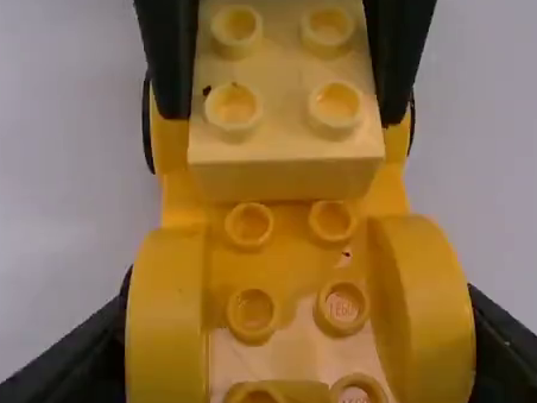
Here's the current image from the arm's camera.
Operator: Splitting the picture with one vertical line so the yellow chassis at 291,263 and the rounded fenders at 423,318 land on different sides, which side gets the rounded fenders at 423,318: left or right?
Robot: right
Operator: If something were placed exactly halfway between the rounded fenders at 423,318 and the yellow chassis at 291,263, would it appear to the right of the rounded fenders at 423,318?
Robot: no
